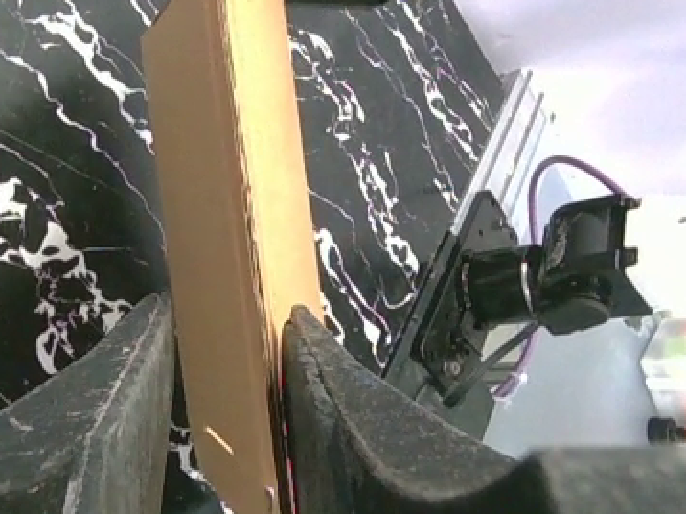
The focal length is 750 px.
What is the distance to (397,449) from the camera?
0.257 ft

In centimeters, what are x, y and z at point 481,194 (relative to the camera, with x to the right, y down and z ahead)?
(12.4, -5.7, 70.6)

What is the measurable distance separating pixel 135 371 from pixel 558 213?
1.751ft

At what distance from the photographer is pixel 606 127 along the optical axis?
84.9 cm

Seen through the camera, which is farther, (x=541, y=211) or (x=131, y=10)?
(x=541, y=211)

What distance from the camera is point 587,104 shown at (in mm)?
837

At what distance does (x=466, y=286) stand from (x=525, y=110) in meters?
0.268

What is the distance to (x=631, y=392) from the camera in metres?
0.914

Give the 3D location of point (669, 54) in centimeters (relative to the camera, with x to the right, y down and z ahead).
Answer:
(31.2, -19.6, 76.4)

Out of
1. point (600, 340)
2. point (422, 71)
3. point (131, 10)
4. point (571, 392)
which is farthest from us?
point (600, 340)

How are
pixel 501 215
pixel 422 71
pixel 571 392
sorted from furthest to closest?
pixel 571 392
pixel 501 215
pixel 422 71

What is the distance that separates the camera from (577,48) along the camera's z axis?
0.792 metres

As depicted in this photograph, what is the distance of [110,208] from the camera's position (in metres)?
0.389

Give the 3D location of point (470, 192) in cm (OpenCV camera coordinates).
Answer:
(11.2, -5.8, 69.7)

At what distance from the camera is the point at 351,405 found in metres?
0.092

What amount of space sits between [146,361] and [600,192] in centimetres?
87.6

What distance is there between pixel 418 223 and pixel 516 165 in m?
0.203

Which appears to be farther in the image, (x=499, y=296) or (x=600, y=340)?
(x=600, y=340)

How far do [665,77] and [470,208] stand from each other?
26.1 cm

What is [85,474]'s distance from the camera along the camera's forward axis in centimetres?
6.6

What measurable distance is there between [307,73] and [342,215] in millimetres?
105

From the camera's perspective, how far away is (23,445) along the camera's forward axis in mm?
73

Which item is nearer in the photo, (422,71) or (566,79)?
(422,71)
